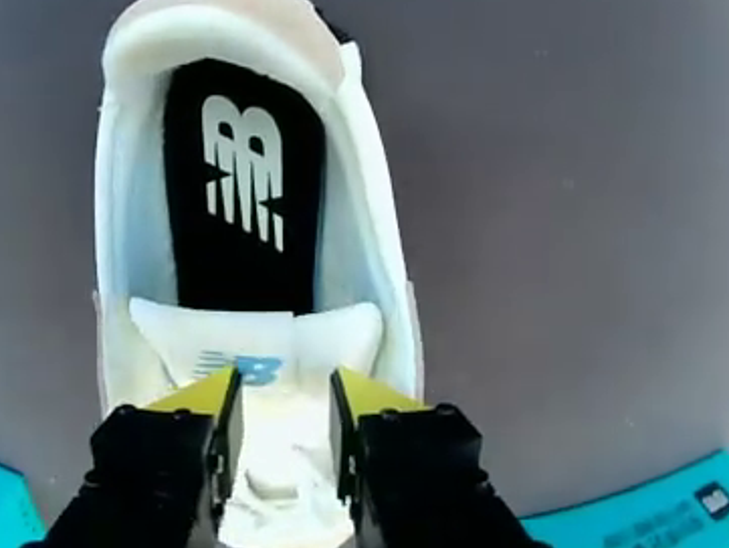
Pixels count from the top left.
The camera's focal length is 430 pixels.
1. Which one is deeper in the image, the shoe located at <140, 174> or pixel <517, 261>?
Pixel <517, 261>.
2. How far apart are the shoe located at <140, 174> and pixel <120, 330> in real space, point to point?
5.0 centimetres.
3. Does pixel <263, 470> appear deeper in the image than the white tongue located at <231, 340>?
Yes.
4. Tell me: pixel <328, 205> or pixel <180, 474>, which is nearer the camera?
Pixel <180, 474>.
